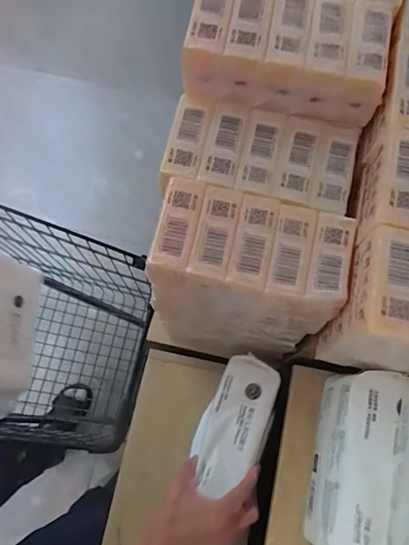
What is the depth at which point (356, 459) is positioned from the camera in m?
0.373

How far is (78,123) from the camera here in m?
1.645

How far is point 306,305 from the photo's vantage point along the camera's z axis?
36.0 cm

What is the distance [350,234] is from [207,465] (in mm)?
315

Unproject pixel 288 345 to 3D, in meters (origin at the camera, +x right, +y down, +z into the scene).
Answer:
(0.101, 0.088, 0.486)

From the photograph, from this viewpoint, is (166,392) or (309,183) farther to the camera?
(166,392)

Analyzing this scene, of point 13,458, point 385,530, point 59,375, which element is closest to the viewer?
point 385,530

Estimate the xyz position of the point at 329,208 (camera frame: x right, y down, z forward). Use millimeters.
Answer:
(111, -56, 374)

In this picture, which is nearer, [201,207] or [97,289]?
[201,207]

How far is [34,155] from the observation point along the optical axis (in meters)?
1.570

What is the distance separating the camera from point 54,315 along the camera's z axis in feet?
3.133

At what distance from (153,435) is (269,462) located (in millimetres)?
184

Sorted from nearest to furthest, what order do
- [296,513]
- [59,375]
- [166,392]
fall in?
[296,513] < [166,392] < [59,375]

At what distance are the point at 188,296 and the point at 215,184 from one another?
110 millimetres

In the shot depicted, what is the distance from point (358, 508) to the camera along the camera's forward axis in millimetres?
355

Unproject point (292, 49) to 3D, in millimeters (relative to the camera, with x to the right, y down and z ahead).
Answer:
(75, -186, 371)

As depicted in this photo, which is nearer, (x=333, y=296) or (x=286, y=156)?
(x=333, y=296)

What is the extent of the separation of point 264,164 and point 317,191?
53 millimetres

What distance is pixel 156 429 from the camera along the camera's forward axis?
0.604 m

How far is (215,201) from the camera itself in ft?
1.225

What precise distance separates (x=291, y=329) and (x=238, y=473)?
187 mm

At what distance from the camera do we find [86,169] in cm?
158.2

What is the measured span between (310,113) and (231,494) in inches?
15.94
